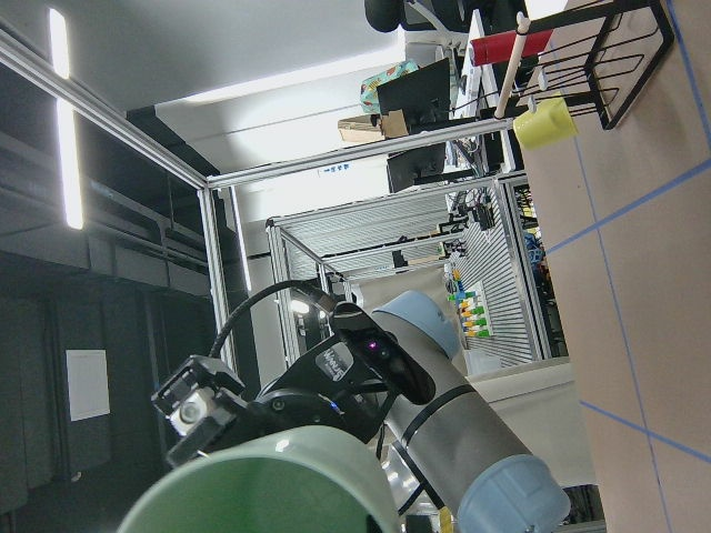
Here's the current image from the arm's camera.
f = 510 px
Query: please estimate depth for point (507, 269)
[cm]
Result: 214.7
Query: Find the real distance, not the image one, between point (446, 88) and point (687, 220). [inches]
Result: 67.7
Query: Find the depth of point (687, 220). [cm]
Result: 69.4
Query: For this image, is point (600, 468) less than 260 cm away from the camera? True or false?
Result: true
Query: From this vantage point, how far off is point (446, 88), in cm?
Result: 225.5
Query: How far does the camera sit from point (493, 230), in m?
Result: 2.233
